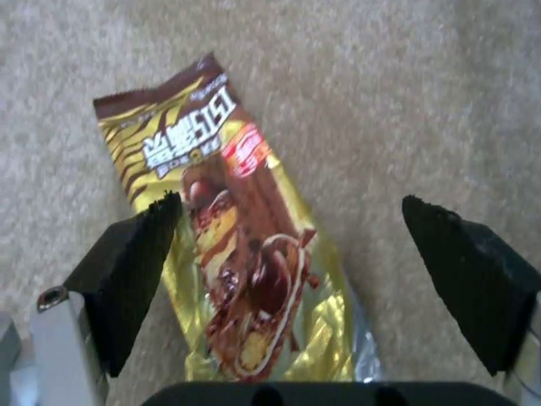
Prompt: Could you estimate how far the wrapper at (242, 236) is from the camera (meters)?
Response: Maybe 0.135 m.

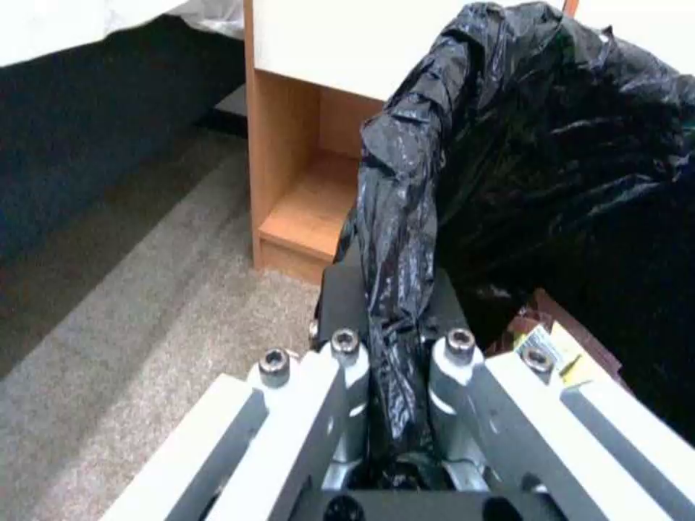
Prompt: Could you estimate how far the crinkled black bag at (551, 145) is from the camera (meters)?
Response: Maybe 0.175 m.

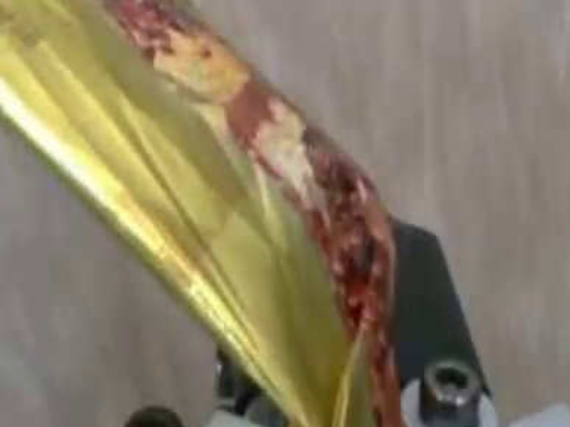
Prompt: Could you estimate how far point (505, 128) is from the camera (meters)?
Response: Maybe 0.227 m.

